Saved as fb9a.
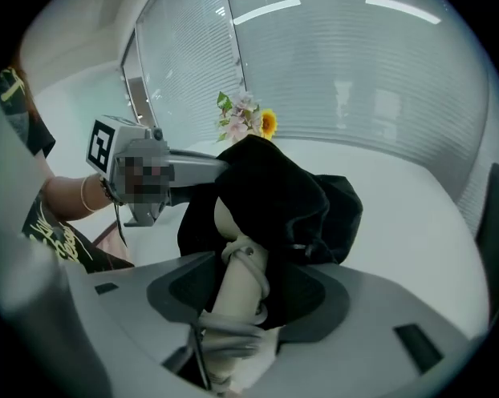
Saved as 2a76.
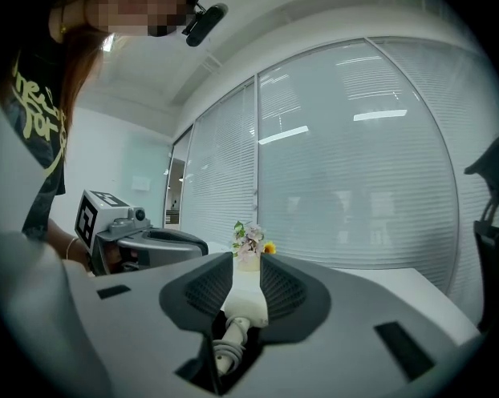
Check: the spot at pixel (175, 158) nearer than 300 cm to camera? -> Yes.
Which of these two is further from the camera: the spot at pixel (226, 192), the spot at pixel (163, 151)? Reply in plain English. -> I'd go with the spot at pixel (163, 151).
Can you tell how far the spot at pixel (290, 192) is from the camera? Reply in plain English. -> I'd say 62.0 cm.
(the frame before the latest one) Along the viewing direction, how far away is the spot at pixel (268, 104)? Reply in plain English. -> 43.5 cm, roughly.
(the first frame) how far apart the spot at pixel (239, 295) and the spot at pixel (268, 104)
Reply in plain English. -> Looks like 60.4 cm.
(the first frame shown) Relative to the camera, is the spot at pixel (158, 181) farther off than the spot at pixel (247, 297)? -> Yes.
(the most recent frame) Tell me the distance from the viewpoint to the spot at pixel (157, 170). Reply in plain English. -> Estimated at 179.4 cm.
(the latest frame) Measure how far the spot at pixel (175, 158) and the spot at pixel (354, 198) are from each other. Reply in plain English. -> Around 257.5 cm.
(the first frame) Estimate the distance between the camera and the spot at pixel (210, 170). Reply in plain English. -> About 12.6 cm.
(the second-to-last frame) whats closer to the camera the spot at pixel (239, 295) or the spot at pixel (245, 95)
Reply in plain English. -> That would be the spot at pixel (239, 295).
